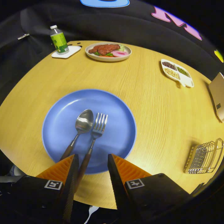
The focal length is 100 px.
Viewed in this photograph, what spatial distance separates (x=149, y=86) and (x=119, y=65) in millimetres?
146

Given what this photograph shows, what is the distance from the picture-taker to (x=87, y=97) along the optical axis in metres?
0.255

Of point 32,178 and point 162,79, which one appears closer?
point 32,178

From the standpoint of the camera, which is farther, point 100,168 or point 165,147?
point 165,147

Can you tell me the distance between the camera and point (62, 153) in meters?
0.188

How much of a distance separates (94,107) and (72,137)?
96 mm

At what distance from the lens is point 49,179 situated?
6.1cm

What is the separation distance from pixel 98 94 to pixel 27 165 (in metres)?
0.304

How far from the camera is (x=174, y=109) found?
26.4 centimetres

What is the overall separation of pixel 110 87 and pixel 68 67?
213mm

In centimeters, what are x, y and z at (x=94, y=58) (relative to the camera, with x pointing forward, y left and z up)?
(35.2, 5.8, 24.6)

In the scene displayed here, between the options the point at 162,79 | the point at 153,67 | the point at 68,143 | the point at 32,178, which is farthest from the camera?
the point at 153,67

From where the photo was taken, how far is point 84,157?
0.625ft

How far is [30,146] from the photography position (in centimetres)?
19.7

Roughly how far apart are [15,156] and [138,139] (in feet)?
1.197

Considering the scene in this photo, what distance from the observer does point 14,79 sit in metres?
0.504

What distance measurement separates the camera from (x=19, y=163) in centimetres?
16.5

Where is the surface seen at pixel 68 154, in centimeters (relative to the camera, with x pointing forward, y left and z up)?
(17.4, 8.4, -9.7)

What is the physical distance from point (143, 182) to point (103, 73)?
1.126ft

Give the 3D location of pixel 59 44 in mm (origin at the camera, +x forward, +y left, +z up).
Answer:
(336, 226, 377)

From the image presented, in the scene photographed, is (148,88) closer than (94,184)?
No

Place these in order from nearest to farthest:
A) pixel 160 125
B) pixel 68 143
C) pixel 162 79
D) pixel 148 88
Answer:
pixel 68 143 → pixel 160 125 → pixel 148 88 → pixel 162 79

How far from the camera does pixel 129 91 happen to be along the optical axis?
288 millimetres
